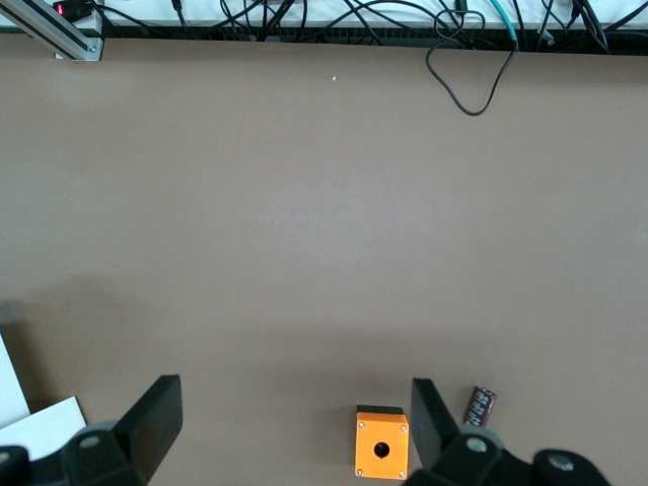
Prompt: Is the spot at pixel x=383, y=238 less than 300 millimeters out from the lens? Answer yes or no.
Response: no

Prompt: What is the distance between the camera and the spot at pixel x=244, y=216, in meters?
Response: 0.633 meters

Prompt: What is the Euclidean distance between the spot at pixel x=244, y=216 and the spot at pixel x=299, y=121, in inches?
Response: 7.0 inches

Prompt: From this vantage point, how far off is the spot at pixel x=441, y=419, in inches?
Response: 4.6 inches

